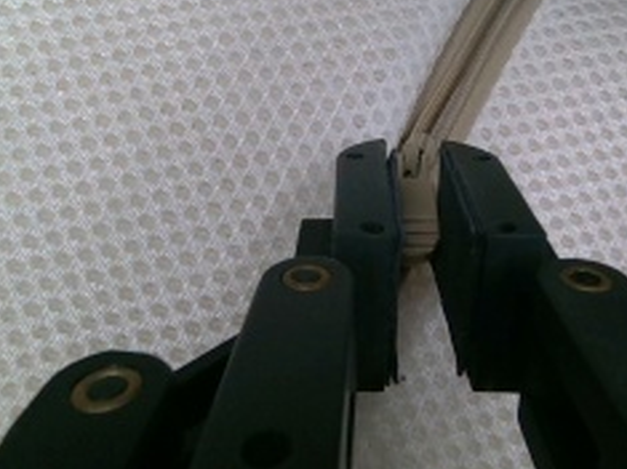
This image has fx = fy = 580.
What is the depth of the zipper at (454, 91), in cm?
12.8
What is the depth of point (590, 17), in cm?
13.4
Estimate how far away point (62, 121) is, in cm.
11.3
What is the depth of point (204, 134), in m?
0.117
